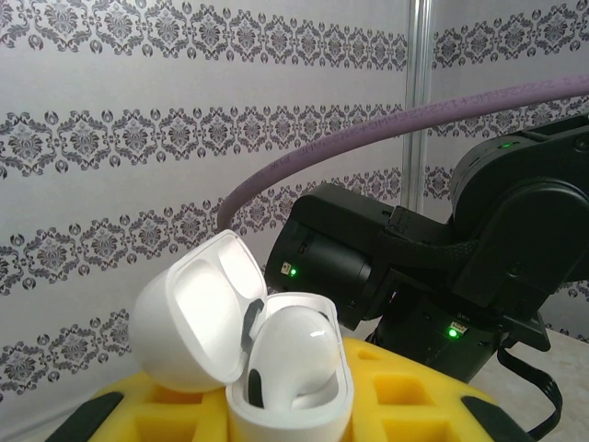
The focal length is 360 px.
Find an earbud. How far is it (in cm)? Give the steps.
Pixel: (295, 356)
Edge pixels: (252, 349), (334, 370)
Apparent span = √((334 - 252)² + (370 - 349)²) = 85 px
Real span ≈ 1.4 cm
Distance = focal length · real span / apparent span = 360 · 1.4 / 85 = 5.9 cm
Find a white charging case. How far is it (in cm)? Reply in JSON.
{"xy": [197, 318], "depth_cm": 5.9}
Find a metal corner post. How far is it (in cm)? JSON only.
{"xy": [420, 41], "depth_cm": 73.0}
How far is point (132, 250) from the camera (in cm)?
49.9
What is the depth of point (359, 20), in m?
0.66
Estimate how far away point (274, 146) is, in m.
0.60
